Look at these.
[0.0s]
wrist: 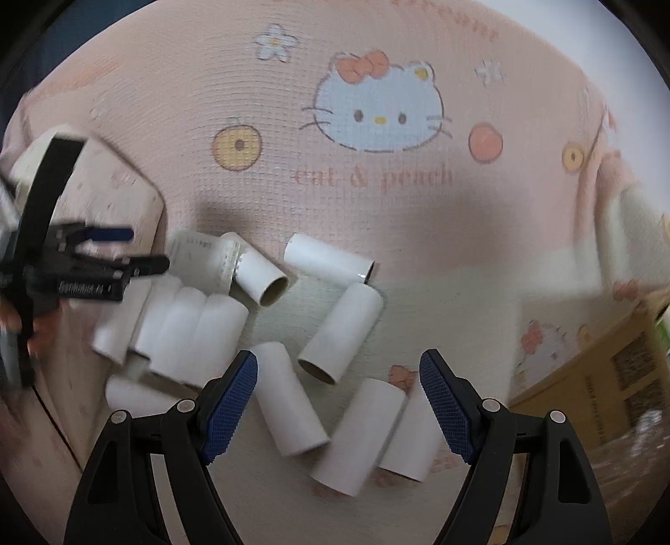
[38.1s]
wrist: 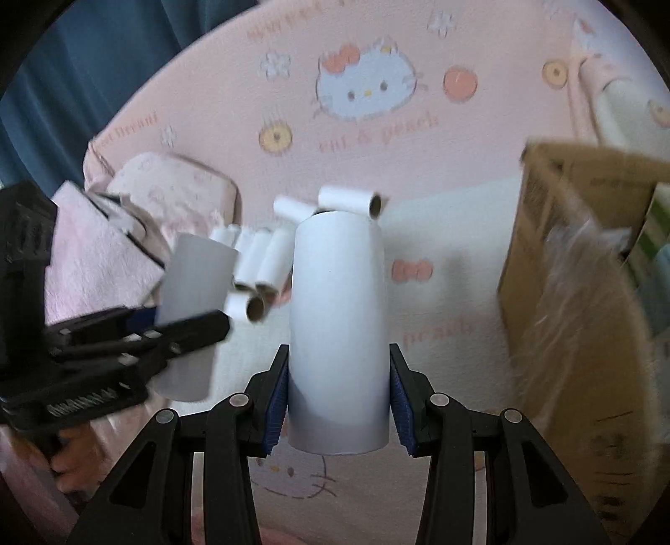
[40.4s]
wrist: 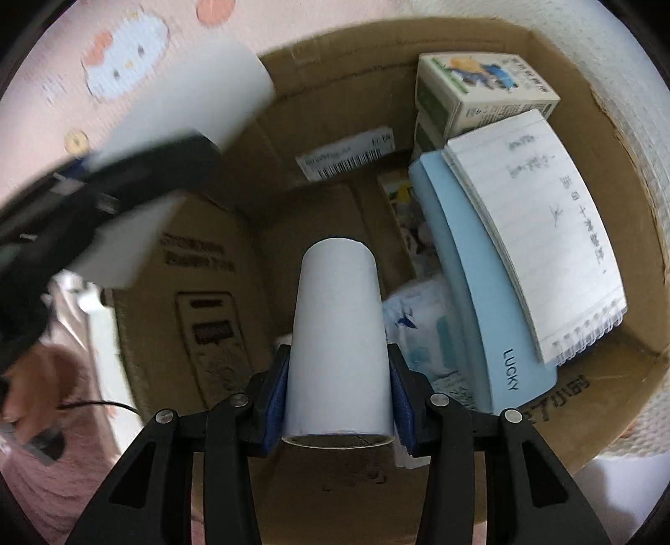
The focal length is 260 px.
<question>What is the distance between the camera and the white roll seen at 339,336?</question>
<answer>The scene depth at the white roll seen at 339,336 is 3.8 inches.</answer>
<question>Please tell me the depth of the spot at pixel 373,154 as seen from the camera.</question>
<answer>In this image, the depth of the spot at pixel 373,154 is roughly 7.3 inches.</answer>
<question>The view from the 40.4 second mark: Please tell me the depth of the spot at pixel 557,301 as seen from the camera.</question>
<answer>The spot at pixel 557,301 sits 3.4 inches from the camera.</answer>
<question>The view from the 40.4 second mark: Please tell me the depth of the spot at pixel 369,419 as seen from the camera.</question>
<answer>From the lens, the spot at pixel 369,419 is about 3.1 inches away.</answer>
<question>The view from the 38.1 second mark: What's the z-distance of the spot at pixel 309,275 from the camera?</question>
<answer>Seen from the camera, the spot at pixel 309,275 lies at a depth of 4.3 inches.</answer>
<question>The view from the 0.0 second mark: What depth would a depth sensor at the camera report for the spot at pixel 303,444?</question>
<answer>From the lens, the spot at pixel 303,444 is about 6.4 inches away.</answer>
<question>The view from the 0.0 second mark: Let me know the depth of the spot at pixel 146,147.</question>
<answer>The spot at pixel 146,147 has a depth from the camera of 10.2 inches.</answer>
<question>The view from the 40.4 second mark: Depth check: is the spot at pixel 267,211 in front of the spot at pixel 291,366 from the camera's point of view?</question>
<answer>Nope.</answer>
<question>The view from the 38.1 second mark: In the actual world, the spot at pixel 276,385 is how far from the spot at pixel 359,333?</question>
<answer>Measured point to point, the spot at pixel 276,385 and the spot at pixel 359,333 are 1.4 inches apart.</answer>
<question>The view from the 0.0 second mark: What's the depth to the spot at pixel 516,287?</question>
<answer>From the look of it, the spot at pixel 516,287 is 11.1 inches from the camera.</answer>
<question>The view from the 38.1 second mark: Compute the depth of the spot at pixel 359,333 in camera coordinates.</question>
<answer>In camera coordinates, the spot at pixel 359,333 has a depth of 3.8 inches.</answer>
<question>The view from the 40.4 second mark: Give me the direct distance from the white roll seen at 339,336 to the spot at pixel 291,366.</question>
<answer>The distance of the white roll seen at 339,336 from the spot at pixel 291,366 is about 0.9 inches.</answer>
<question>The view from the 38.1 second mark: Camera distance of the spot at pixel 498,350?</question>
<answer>Measured from the camera, the spot at pixel 498,350 is 9.9 inches away.</answer>
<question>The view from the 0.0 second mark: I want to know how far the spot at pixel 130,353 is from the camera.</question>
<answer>The photo places the spot at pixel 130,353 at a depth of 7.4 inches.</answer>
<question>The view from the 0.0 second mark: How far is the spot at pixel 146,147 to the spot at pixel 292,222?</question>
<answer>The direct distance between the spot at pixel 146,147 and the spot at pixel 292,222 works out to 10.1 inches.</answer>
